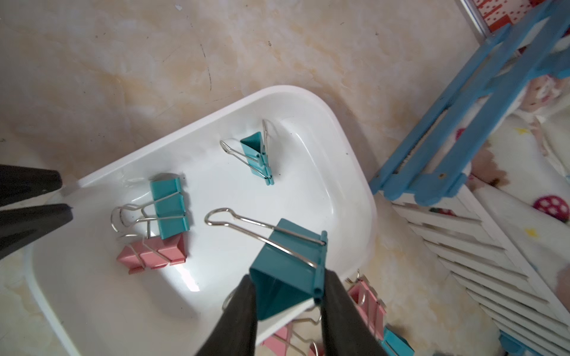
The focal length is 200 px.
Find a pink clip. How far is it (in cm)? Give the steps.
Location: (155, 254)
Edges: (148, 238), (154, 268)
Size in pixels = √((154 − 148)² + (268 − 238)²) = 31 px
True size ≈ 2.8 cm
Depth = focal length × true size ÷ size in pixels = 200 × 2.8 ÷ 31 = 18.1 cm
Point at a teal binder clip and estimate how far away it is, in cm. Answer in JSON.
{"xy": [288, 266], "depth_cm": 9.0}
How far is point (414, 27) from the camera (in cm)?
26.8
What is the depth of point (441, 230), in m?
0.22
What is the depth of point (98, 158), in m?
0.20
